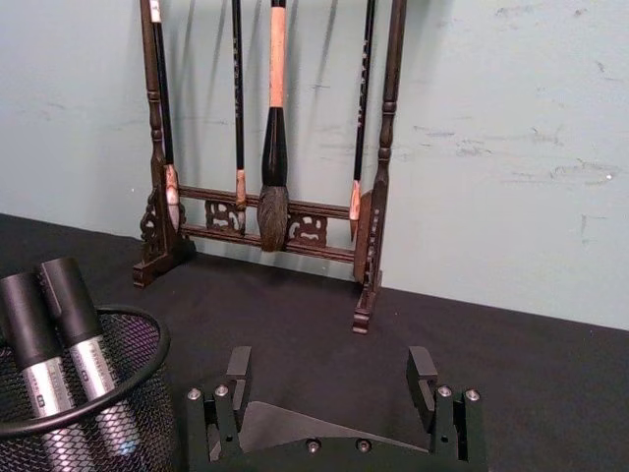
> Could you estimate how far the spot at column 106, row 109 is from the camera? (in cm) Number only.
51.1
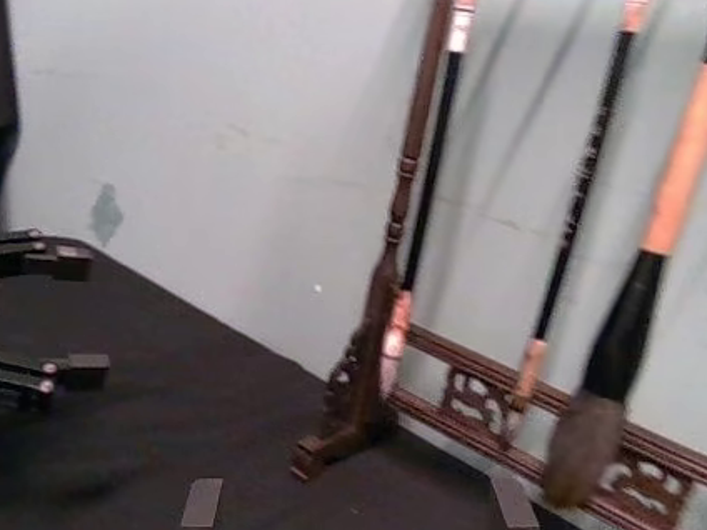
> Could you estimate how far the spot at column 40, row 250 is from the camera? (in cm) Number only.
34.2
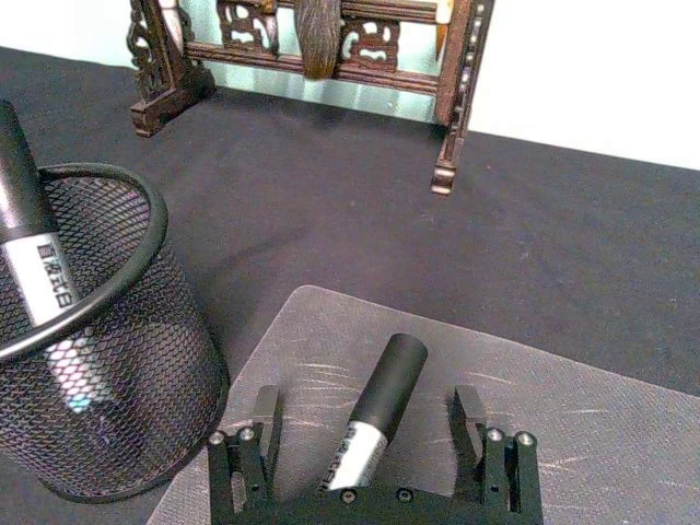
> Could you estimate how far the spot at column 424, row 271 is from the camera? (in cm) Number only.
25.0
